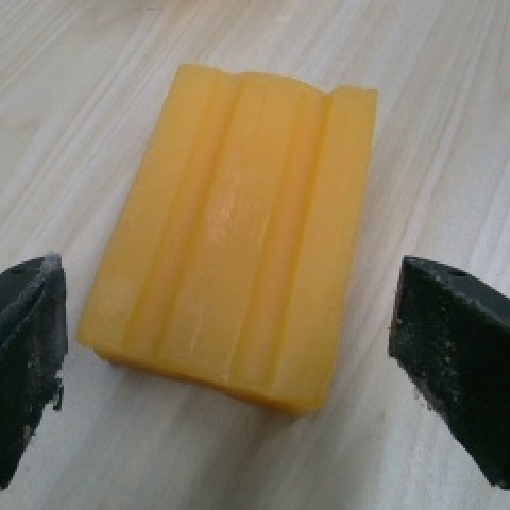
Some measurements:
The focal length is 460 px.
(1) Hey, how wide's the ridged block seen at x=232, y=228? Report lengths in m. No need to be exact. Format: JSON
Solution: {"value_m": 0.07}
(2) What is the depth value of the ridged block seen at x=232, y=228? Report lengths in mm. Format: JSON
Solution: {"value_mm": 138}
